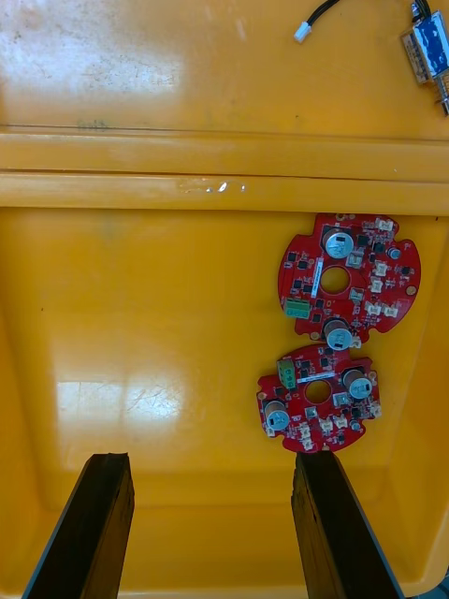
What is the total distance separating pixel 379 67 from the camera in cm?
20.6

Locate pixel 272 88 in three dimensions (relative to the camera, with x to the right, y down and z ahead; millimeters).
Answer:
(32, -115, 208)

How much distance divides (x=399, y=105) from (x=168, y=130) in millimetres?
136

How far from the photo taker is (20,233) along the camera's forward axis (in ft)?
0.757

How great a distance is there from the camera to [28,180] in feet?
0.523

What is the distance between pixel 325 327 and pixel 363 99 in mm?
143

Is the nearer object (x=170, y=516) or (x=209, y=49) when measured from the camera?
(x=209, y=49)

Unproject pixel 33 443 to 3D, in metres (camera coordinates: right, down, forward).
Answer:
(-0.147, 0.122, 0.292)

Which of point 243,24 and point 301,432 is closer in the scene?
point 243,24

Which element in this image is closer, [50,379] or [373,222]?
[373,222]

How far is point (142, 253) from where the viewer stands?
0.240 metres

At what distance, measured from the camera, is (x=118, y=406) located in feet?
0.930

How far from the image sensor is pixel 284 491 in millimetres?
323

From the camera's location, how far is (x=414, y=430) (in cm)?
27.9

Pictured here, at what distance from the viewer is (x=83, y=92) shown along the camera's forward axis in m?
0.205

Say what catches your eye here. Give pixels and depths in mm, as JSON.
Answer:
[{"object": "yellow bin", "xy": [140, 328], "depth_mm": 260}]

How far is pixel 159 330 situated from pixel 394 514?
0.829 ft
